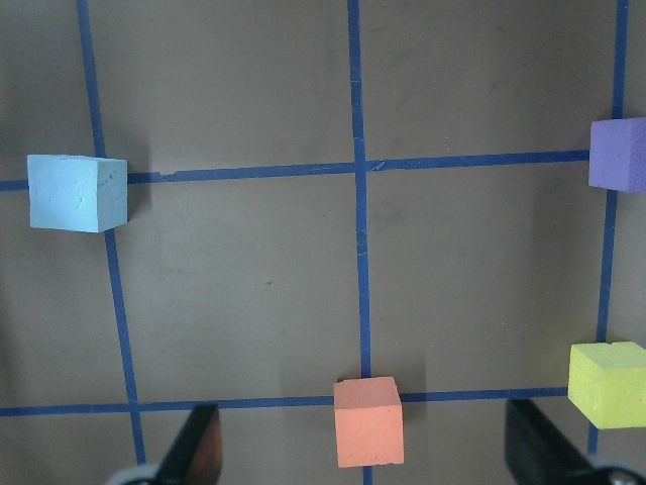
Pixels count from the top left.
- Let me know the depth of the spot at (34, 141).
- 0.442 m
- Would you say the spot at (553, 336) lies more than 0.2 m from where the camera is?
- yes
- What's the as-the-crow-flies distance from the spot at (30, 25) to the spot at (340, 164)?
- 0.307 m
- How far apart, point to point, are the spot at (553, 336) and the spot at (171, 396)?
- 0.395 m
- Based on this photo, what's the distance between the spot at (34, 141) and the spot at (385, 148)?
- 0.330 m
